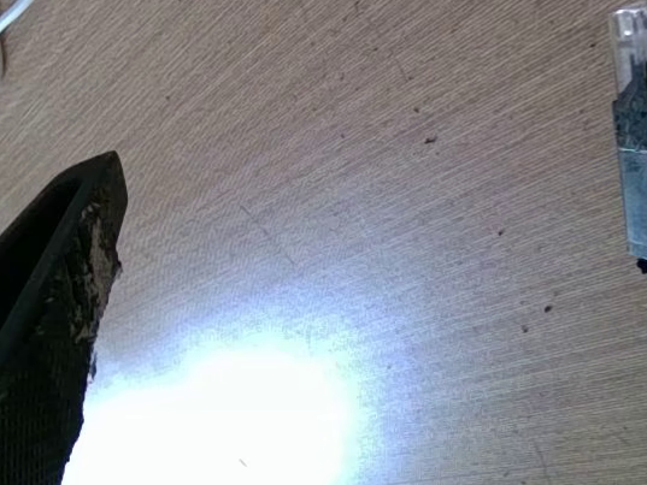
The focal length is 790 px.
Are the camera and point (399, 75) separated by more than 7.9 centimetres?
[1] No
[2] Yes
2
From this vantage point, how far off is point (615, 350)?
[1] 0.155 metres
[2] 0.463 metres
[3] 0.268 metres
1
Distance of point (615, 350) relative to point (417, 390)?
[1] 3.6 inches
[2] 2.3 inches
2
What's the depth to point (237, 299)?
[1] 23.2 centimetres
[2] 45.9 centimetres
1
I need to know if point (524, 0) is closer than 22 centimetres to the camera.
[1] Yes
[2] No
1
